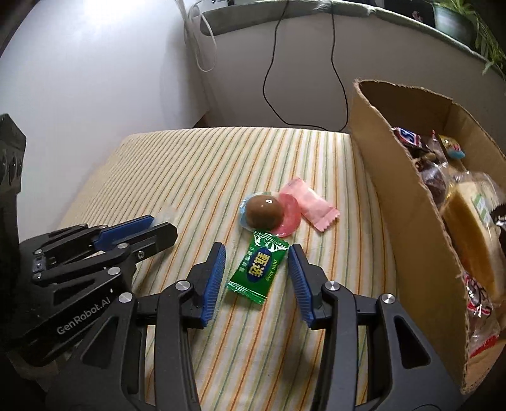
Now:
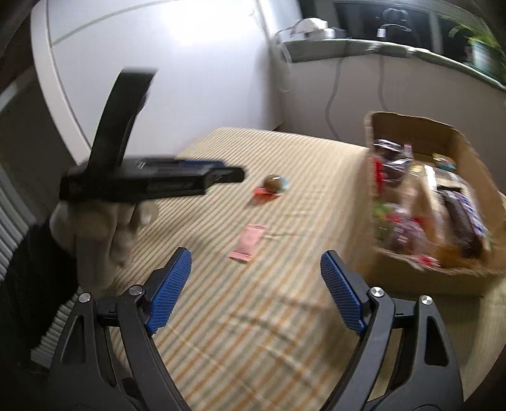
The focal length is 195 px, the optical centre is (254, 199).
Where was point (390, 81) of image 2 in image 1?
[344, 44]
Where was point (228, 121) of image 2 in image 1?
[137, 124]
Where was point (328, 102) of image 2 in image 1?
[264, 77]
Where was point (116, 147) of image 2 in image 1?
moved
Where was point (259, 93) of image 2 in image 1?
[175, 78]
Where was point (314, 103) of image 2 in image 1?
[245, 80]
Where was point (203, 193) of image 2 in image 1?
moved
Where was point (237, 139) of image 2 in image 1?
[146, 150]
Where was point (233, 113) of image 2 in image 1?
[143, 111]
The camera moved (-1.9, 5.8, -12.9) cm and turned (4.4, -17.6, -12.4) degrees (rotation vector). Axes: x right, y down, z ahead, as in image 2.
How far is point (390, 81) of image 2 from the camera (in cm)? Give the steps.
Same point in image 1: (344, 44)
Lens distortion: too large to triangulate
Depth ≈ 36.8 cm
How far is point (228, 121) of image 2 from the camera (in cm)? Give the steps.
Same point in image 1: (137, 124)
Lens distortion: too large to triangulate
Depth ≈ 53.0 cm
